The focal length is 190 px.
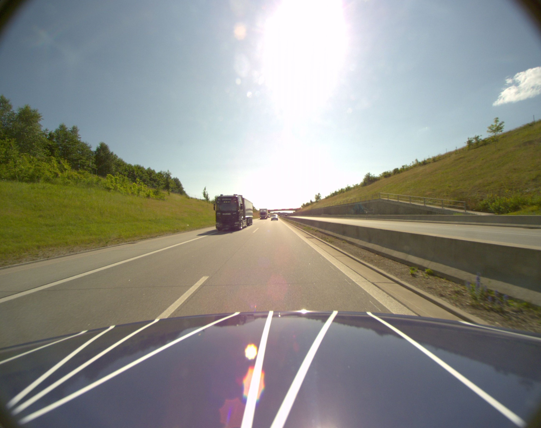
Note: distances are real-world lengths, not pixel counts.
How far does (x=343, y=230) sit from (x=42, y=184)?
25451mm

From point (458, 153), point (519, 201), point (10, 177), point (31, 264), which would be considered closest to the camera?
point (31, 264)

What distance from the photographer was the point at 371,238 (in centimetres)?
710

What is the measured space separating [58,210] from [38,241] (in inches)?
242

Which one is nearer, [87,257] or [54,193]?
[87,257]

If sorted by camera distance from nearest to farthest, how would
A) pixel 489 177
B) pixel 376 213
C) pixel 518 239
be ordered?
pixel 518 239 < pixel 489 177 < pixel 376 213

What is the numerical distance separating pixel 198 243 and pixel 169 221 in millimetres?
14193

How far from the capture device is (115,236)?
13.4 metres

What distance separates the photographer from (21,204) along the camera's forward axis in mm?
12669

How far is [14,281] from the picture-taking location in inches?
215

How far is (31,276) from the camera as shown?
596cm

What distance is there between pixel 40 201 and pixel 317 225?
2086 centimetres

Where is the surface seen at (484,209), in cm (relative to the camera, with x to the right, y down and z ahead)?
(2120, -65, 1896)

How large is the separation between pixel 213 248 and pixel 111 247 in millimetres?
6689

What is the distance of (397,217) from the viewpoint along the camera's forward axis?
25594 millimetres

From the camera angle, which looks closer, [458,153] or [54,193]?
[54,193]

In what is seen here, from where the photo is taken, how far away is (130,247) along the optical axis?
38.0ft

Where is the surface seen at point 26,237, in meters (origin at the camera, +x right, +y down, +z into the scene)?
(-12.19, 1.04, 9.46)

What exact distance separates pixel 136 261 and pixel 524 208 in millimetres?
27769

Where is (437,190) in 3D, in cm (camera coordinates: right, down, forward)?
(2397, -368, 2743)

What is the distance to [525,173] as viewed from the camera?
19.0 meters

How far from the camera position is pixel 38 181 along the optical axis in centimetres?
1664

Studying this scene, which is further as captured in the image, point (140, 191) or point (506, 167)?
point (140, 191)
